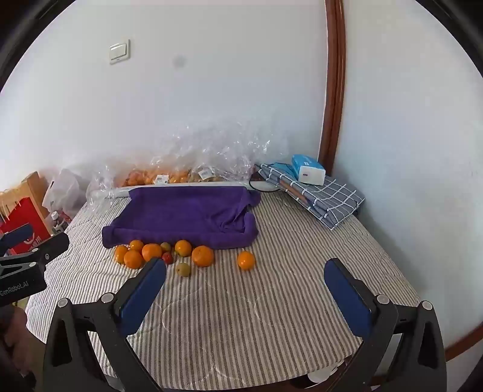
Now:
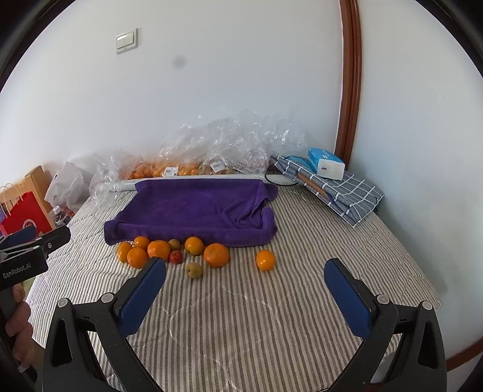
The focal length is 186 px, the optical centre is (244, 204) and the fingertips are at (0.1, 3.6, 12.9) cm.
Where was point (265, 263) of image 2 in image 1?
[246, 263]
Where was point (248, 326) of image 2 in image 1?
[230, 318]
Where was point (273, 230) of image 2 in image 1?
[254, 233]
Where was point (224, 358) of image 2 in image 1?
[209, 346]
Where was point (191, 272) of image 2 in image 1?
[180, 271]
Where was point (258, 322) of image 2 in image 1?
[239, 315]
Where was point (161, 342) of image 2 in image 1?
[155, 333]
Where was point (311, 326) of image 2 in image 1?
[287, 320]
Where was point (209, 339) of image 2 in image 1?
[196, 330]
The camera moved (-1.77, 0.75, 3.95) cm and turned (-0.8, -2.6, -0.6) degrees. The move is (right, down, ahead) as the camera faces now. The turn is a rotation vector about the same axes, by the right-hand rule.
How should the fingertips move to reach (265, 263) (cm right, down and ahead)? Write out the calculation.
Same point in image 1: (246, 263)
Lens distortion: too large to triangulate
Depth ≈ 28.7 cm
Right of the camera ≈ 3.5 cm
Down from the camera ≈ 9.5 cm
From the fingertips = (right, down, depth) - fingertips = (3.5, 9.5, 28.7) - (0.1, 3.6, 12.9) = (3.4, 5.9, 15.8) cm
Would closing now pinch that exact spot? no
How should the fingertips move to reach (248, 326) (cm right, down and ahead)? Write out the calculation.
Same point in image 1: (230, 318)
Lens distortion: too large to triangulate
Depth ≈ 21.5 cm
Right of the camera ≈ 0.6 cm
Down from the camera ≈ 16.7 cm
From the fingertips = (right, down, depth) - fingertips = (0.6, 16.7, 21.5) - (0.1, 3.6, 12.9) = (0.5, 13.1, 8.6) cm
Would closing now pinch that exact spot? no
